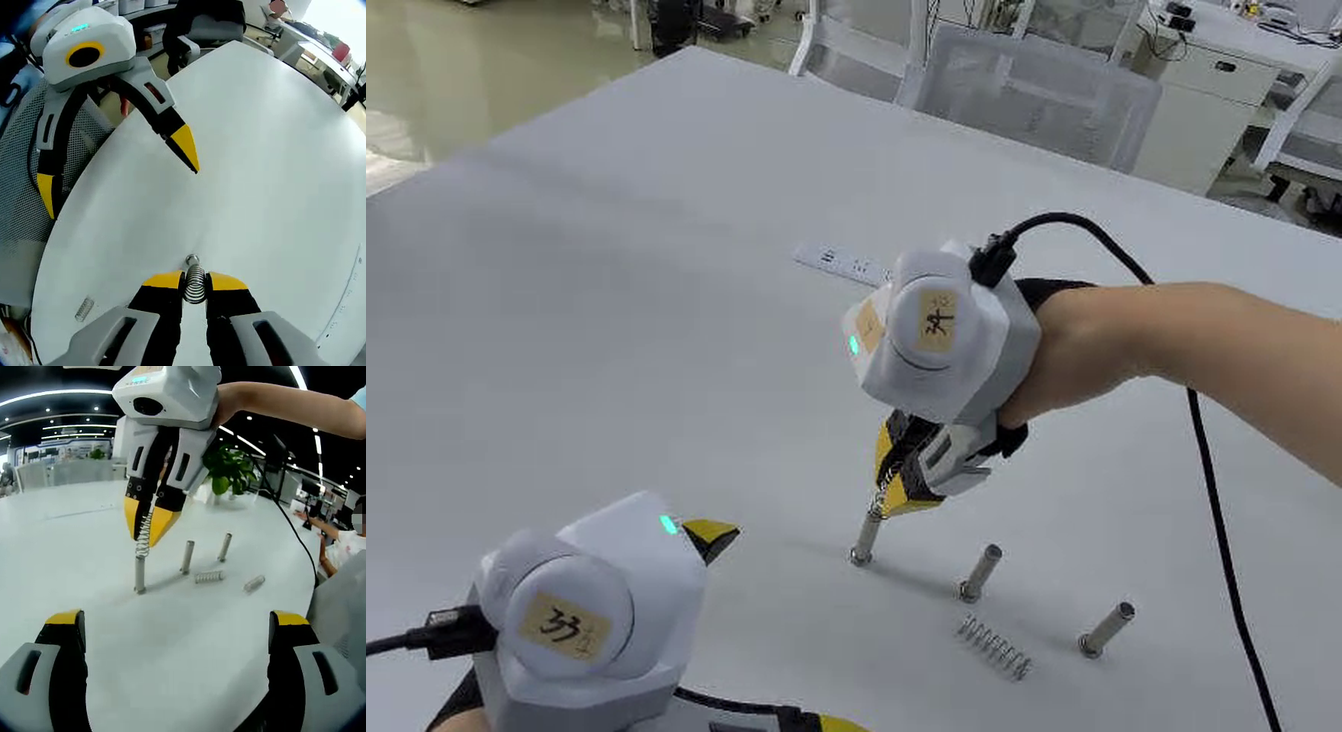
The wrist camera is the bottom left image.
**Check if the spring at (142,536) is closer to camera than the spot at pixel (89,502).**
Yes.

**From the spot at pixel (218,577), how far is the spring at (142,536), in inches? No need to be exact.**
About 6 inches.

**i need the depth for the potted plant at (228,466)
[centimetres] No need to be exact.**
About 58 centimetres.

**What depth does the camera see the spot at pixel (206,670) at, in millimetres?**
About 131 millimetres.

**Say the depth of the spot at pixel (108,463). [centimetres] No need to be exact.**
About 91 centimetres.

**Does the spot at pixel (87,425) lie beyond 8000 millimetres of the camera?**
No.

